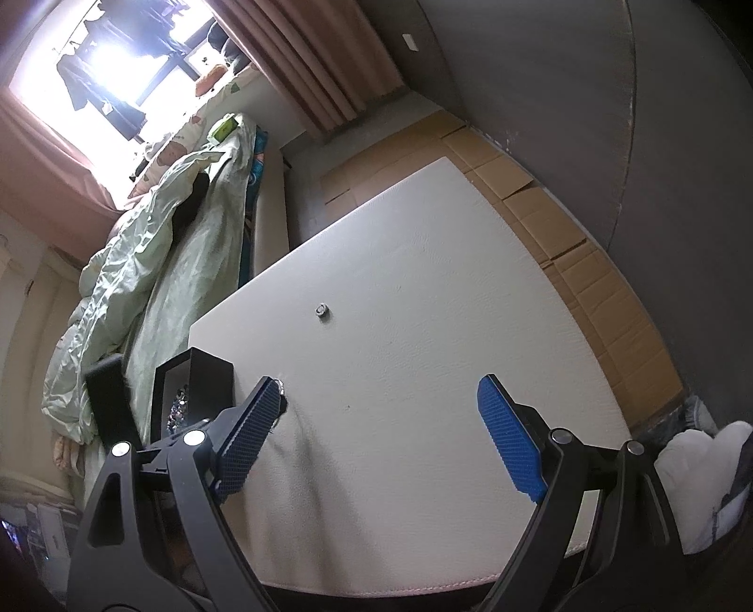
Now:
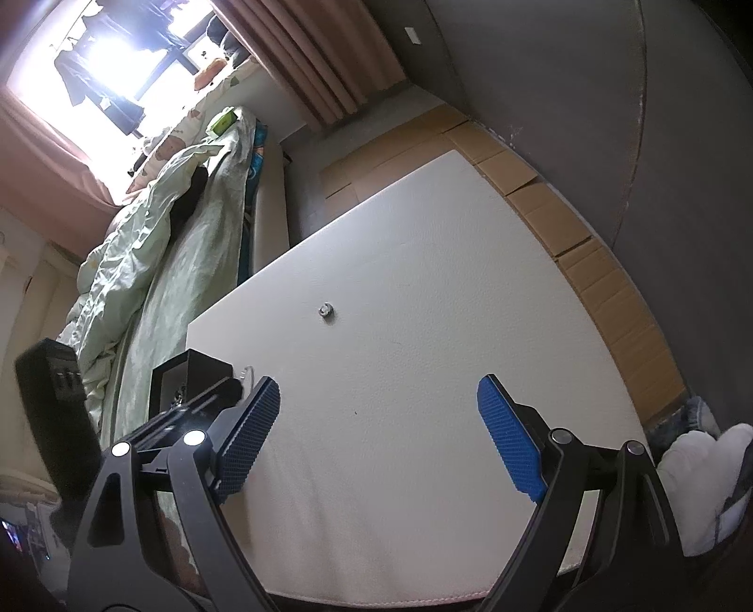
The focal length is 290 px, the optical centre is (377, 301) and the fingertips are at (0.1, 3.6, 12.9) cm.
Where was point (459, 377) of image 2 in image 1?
[457, 377]
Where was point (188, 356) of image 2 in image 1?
[191, 354]
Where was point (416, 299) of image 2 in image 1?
[408, 300]
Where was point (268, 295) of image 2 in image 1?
[267, 297]
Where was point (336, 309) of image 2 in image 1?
[331, 309]
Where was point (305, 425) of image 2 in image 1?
[304, 423]
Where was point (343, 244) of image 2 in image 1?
[338, 248]
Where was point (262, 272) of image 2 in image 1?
[261, 275]
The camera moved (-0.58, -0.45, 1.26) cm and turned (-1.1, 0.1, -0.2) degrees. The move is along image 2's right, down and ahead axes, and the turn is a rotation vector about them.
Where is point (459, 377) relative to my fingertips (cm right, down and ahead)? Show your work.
Same point in image 1: (457, 377)
Lens distortion: too large to triangulate
Estimated depth ≈ 18.4 cm
Right of the camera ≈ 5.5 cm
Down from the camera ≈ 5.1 cm
From the fingertips = (right, down, depth) − fingertips = (5.5, 5.1, 18.4) − (0.1, 3.6, 12.9) = (5.4, 1.5, 5.5) cm
Between the fingers? no
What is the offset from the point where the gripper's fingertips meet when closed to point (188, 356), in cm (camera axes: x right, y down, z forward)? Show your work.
Same point in image 1: (191, 354)
Lens distortion: too large to triangulate
Estimated depth ≈ 24.3 cm
Right of the camera ≈ -19.1 cm
Down from the camera ≈ 5.5 cm
From the fingertips = (right, down, depth) − fingertips = (-19.1, 5.5, 24.3) − (0.1, 3.6, 12.9) = (-19.2, 1.9, 11.4) cm
Between the fingers? no
